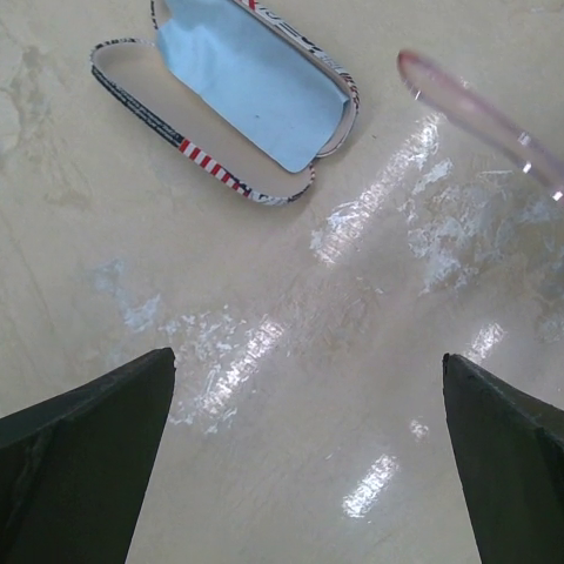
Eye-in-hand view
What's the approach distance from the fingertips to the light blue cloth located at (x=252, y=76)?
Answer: Roughly 22.6 cm ahead of the tips.
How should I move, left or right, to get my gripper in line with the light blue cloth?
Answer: Pretty sure it's left.
